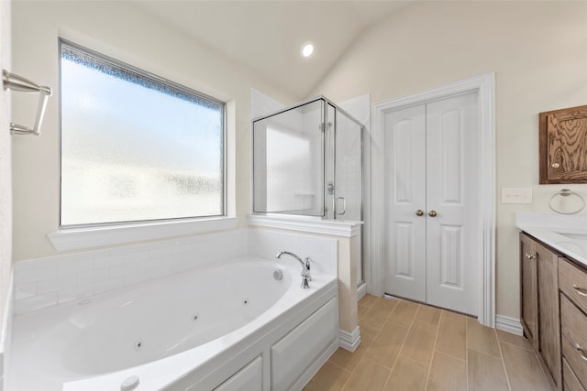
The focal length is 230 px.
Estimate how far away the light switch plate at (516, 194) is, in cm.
174.5
